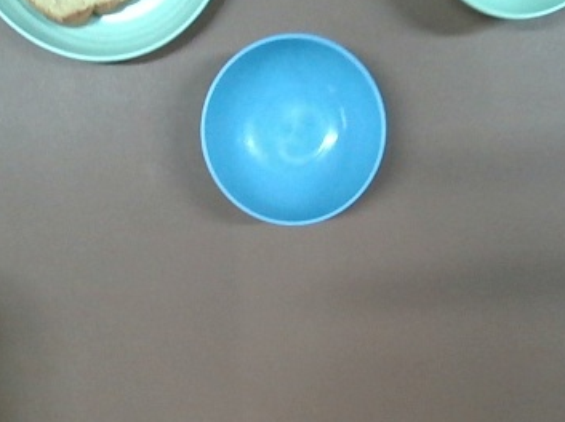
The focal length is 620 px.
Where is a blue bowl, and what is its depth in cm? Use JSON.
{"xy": [295, 111], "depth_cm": 49.3}
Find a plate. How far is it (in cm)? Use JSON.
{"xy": [152, 19], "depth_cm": 47.1}
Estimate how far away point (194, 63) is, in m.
0.488
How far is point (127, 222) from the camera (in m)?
0.524
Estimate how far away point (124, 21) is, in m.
0.471
